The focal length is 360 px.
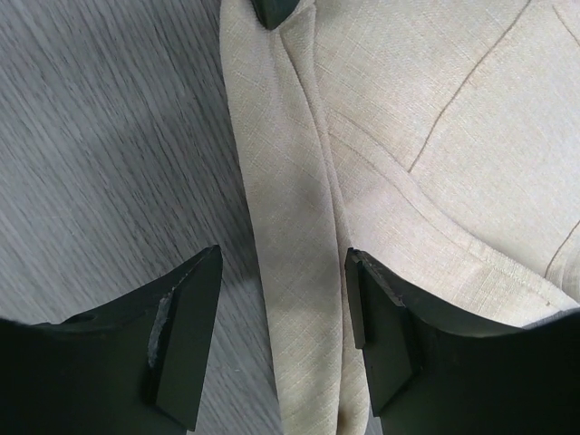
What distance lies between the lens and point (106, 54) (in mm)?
131

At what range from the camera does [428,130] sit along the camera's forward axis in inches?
7.31

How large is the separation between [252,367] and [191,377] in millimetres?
81

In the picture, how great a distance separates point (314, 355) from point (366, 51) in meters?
0.14

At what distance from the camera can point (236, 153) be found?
0.16 meters

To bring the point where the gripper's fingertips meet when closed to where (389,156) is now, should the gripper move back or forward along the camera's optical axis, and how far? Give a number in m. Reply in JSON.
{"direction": "forward", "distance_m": 0.025}

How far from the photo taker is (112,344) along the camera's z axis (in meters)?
0.06

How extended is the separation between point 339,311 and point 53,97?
141 millimetres

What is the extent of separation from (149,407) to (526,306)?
22.5 cm

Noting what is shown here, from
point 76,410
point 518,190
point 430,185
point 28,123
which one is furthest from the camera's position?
point 518,190

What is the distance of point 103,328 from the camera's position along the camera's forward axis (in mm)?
66

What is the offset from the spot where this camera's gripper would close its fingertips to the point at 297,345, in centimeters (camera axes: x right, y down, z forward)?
(0.6, 4.1, 1.4)

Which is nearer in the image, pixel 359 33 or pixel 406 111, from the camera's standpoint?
pixel 359 33

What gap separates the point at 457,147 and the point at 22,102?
0.662ft

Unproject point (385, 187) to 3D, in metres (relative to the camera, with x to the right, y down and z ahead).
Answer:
(0.047, -0.015, 0.177)

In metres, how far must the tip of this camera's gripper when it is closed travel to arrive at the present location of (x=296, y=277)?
0.01

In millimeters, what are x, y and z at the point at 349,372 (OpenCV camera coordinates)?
(27, 72, 164)

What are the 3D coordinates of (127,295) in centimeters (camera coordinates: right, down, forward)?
(-4.3, 2.1, 9.3)

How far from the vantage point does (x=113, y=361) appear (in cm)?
6.1

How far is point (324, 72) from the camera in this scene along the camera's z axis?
0.15m

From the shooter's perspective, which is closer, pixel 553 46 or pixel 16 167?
pixel 16 167

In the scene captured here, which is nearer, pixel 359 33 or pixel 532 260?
pixel 359 33

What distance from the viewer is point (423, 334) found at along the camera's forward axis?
2.76 inches

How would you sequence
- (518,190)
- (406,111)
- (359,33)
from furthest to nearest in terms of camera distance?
(518,190) > (406,111) > (359,33)

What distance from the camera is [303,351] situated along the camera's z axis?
0.535 ft

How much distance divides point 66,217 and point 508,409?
0.495ft

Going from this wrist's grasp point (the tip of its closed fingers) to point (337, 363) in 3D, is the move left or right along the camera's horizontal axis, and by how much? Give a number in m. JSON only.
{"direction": "right", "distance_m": 0.024}
